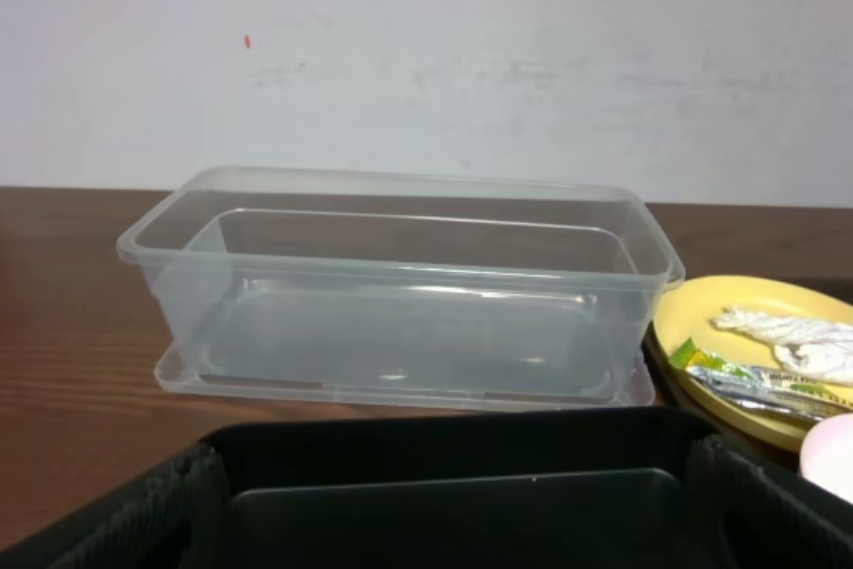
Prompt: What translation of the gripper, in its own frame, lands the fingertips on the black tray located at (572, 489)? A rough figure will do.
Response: Right: 7 centimetres, then down: 15 centimetres, then forward: 13 centimetres.

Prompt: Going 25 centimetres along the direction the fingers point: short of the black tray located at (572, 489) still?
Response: No.

